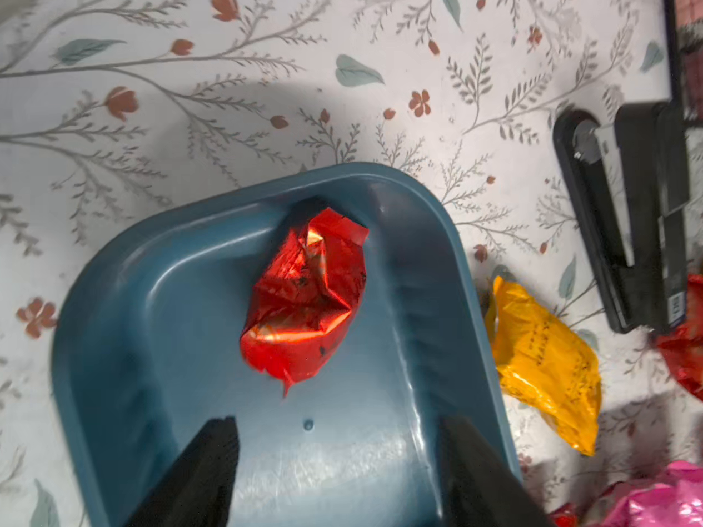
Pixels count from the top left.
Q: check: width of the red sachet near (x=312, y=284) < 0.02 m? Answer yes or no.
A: no
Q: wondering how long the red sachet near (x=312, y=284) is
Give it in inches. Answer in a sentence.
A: Measured end to end, the red sachet near (x=312, y=284) is approximately 3.2 in.
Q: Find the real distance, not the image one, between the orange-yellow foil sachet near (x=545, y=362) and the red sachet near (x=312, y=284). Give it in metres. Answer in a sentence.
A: Between the orange-yellow foil sachet near (x=545, y=362) and the red sachet near (x=312, y=284), the distance is 0.140 m.
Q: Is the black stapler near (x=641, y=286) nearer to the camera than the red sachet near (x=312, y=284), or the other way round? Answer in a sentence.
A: Depth-wise, of the red sachet near (x=312, y=284) and the black stapler near (x=641, y=286), the nearer is the red sachet.
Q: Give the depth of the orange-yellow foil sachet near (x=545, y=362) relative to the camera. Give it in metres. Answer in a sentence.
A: Seen from the camera, the orange-yellow foil sachet near (x=545, y=362) lies at a depth of 0.211 m.
